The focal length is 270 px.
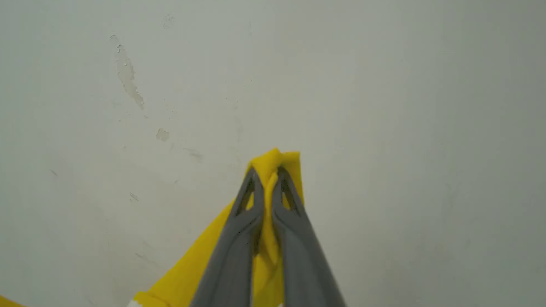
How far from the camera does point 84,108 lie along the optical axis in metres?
0.331

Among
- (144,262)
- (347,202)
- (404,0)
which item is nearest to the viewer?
(404,0)

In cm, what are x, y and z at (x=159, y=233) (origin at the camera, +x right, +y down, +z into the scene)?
(-15.0, 10.5, 35.9)

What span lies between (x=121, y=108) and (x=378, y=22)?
0.307 metres

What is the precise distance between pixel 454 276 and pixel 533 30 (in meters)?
0.275

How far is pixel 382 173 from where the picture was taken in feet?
0.993

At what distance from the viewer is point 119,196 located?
13.91 inches

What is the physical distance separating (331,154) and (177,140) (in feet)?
0.595

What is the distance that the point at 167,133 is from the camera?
1.065 feet

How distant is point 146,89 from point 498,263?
1.478 feet

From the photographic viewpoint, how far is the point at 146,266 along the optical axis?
37.5 centimetres

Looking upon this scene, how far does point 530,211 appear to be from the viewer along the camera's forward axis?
289mm

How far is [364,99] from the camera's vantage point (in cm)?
28.9

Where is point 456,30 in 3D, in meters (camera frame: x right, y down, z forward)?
(0.182, -0.122, 0.264)

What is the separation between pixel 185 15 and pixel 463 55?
293 mm

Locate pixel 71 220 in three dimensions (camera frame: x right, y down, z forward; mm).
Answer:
(-280, 93, 373)

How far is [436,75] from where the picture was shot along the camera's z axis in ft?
0.903

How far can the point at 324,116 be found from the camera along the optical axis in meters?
0.299

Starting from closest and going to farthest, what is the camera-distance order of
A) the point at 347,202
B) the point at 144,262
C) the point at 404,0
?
the point at 404,0, the point at 347,202, the point at 144,262

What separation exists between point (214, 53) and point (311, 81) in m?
0.111

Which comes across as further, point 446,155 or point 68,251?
point 68,251

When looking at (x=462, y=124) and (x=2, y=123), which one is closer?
(x=462, y=124)
